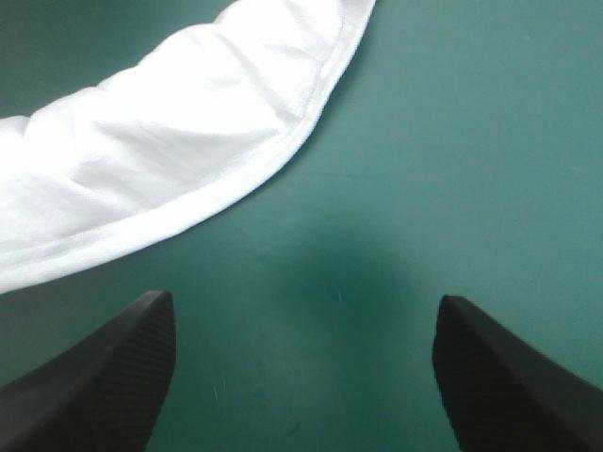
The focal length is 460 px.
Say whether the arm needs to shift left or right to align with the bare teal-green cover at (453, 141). right
